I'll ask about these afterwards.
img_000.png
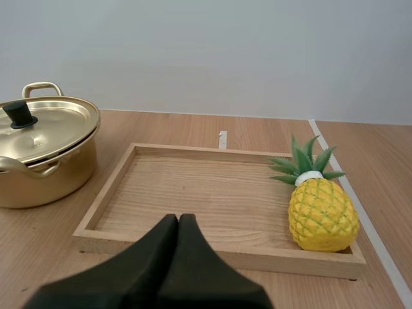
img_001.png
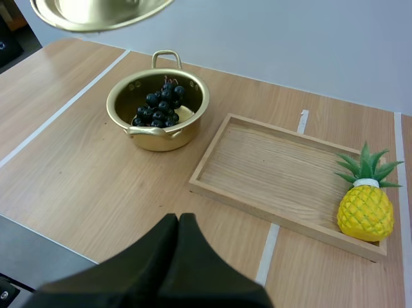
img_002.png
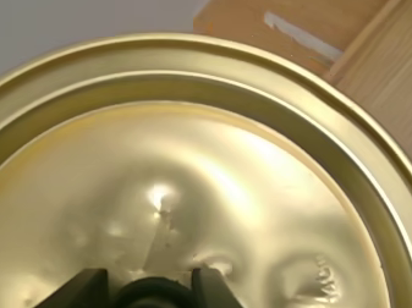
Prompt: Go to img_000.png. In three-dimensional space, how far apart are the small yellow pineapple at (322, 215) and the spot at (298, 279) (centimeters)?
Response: 6.6 centimeters

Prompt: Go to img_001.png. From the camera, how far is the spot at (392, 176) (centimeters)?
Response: 38.9 centimeters

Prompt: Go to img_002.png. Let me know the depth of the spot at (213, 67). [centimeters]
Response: 13.9 centimeters

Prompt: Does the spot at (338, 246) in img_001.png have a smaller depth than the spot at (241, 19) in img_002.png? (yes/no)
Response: yes

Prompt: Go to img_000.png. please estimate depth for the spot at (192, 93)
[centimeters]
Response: 46.2 centimeters

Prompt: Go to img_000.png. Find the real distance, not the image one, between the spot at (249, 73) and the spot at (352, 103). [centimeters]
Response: 19.3 centimeters

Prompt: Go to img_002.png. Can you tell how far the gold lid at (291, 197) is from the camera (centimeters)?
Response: 14.3 centimeters

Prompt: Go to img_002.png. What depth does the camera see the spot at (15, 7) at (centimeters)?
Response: 31.8 centimeters

